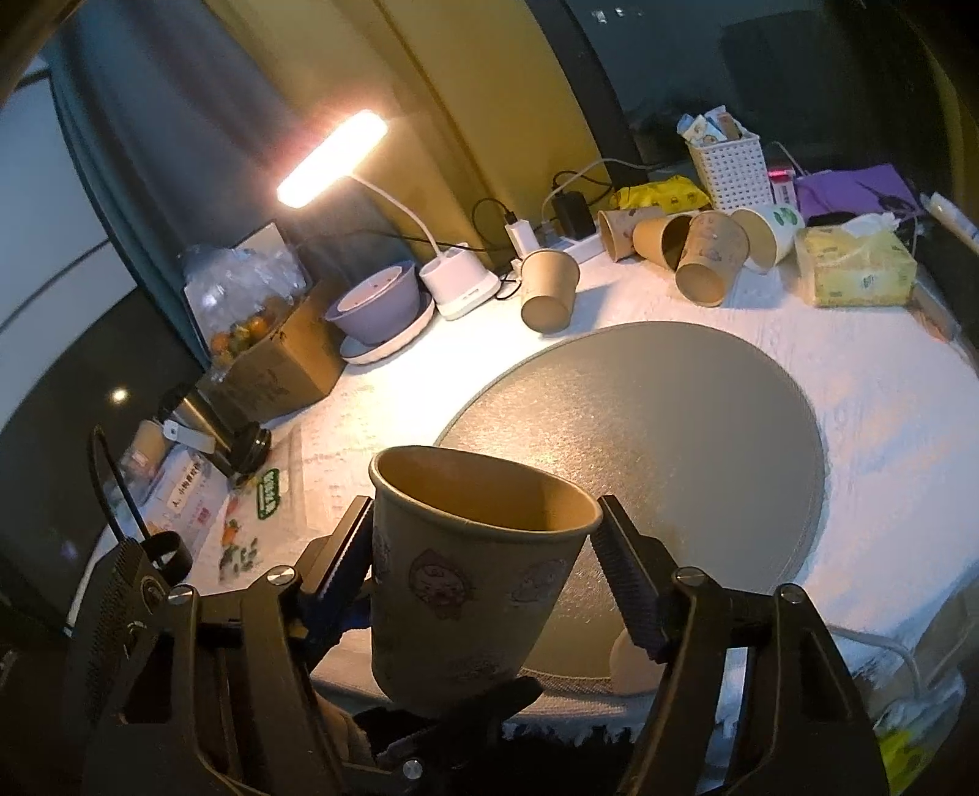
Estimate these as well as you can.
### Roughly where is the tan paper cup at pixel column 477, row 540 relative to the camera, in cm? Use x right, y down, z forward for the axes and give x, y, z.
-0.2, 3.0, 7.8

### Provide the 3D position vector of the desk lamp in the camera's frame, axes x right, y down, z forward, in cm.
-4.3, -18.7, 56.5

